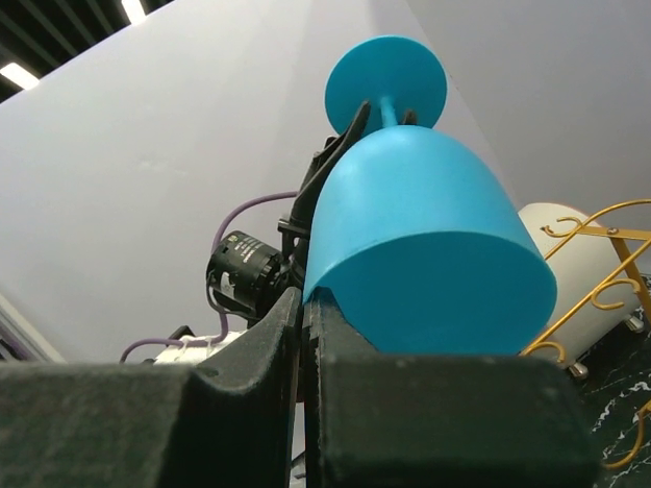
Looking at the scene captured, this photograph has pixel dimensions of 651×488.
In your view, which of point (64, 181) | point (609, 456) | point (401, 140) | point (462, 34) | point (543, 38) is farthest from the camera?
point (462, 34)

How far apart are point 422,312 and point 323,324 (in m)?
0.055

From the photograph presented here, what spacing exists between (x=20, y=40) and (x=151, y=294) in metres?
2.467

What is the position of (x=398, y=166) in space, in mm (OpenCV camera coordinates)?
(27, -29, 152)

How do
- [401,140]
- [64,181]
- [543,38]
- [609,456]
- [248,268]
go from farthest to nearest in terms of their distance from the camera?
[64,181]
[543,38]
[248,268]
[401,140]
[609,456]

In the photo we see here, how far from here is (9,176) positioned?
76.1 cm

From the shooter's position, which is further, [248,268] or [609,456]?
[248,268]

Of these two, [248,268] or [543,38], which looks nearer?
[248,268]

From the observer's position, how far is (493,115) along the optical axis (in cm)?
90.7

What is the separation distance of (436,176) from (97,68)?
2.774 ft

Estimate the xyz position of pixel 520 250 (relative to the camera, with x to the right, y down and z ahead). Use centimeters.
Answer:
(6.2, 0.2, 12.9)

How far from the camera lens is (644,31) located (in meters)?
0.568

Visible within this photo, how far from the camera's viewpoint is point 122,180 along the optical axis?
0.802 m

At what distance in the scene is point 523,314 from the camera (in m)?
0.146

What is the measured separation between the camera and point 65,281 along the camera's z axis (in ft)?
2.613

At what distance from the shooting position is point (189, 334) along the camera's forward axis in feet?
1.762

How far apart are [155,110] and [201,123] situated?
0.089m

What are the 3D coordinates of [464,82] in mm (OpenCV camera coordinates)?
(313, -363, 920)

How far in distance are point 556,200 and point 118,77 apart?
94.5 cm

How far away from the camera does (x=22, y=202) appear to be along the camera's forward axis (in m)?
0.769

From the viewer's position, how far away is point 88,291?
2.648 ft

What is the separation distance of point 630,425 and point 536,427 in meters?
0.701

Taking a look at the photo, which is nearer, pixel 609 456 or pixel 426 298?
pixel 609 456
